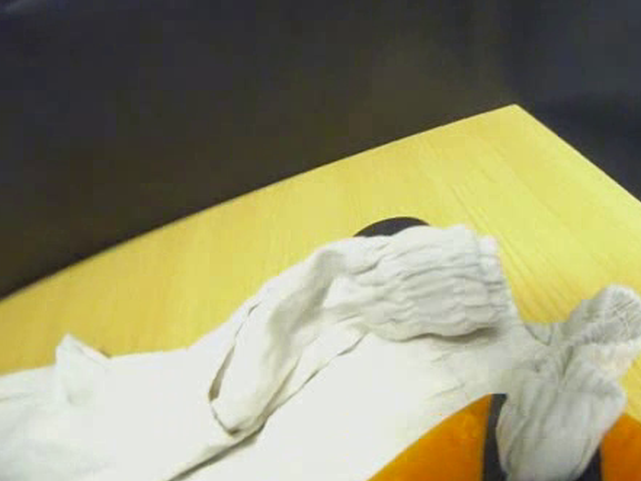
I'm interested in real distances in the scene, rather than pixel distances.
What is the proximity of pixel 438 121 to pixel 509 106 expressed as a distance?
0.205 ft

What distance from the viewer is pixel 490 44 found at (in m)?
0.299

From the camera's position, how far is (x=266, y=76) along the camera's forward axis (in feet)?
1.006

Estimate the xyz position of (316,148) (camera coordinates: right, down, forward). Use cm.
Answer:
(-0.6, -7.9, 36.2)

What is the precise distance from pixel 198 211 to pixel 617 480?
1.213 feet

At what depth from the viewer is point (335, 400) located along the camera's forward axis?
0.176 meters

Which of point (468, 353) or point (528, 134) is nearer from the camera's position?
point (468, 353)

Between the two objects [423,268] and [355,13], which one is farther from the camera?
[355,13]

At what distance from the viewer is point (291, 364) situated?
0.622 feet

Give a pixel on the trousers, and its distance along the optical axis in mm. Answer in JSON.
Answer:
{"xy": [186, 427], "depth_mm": 190}

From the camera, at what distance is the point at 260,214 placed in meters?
0.365

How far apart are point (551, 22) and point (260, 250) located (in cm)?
28.5

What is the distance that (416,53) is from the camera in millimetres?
303

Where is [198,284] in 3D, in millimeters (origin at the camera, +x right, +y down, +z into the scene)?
(-88, 34, 318)

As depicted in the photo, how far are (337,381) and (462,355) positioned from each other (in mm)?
52

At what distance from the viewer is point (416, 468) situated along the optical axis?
0.319 feet

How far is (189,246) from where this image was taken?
369 millimetres

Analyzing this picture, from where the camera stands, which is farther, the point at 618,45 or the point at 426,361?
the point at 618,45
